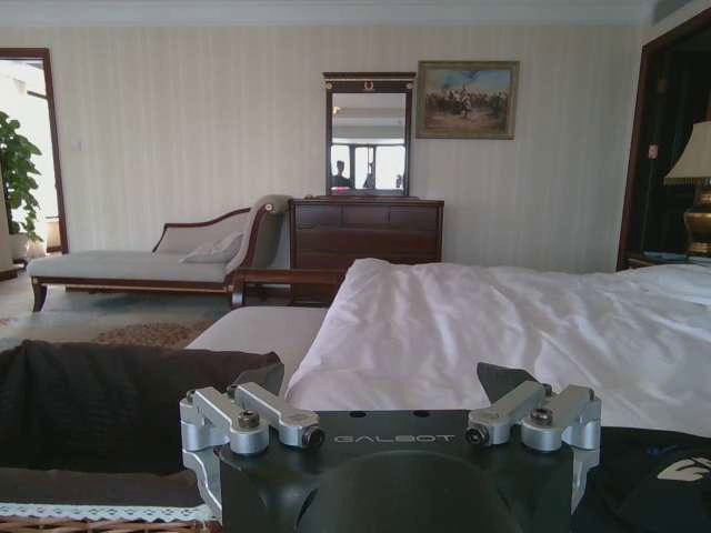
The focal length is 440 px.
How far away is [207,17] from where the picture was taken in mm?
3346

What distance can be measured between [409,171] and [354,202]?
0.642 m

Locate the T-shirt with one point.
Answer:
[654,476]

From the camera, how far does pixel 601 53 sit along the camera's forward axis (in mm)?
3316

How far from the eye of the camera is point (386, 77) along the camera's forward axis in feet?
10.999

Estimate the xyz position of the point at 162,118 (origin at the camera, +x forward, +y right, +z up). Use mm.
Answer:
(3479, -1554, 1234)

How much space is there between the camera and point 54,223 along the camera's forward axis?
4216 millimetres

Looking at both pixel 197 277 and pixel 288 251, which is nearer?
pixel 197 277

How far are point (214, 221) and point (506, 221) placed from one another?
2.338 m

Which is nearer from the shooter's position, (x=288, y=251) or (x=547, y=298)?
(x=547, y=298)

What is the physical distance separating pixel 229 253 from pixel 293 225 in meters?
0.495

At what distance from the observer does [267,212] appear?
293.2 centimetres

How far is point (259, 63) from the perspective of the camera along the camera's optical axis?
339.9cm

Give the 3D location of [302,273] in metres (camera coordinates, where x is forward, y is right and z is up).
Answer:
(1.797, -0.223, -0.005)

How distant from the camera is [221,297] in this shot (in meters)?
3.269

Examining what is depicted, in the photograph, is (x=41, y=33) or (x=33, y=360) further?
(x=41, y=33)

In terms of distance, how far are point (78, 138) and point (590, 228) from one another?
165.89 inches

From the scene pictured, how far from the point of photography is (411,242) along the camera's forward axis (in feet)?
10.371
